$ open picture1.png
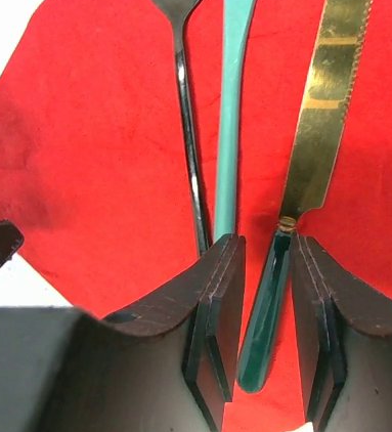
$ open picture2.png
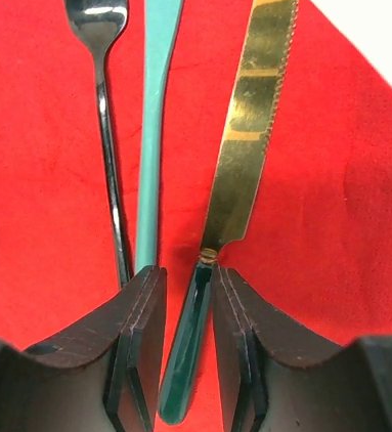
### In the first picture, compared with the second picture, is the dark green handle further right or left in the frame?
Right

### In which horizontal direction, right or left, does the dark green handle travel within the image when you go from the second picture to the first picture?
Right

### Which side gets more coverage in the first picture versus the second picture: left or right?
Left

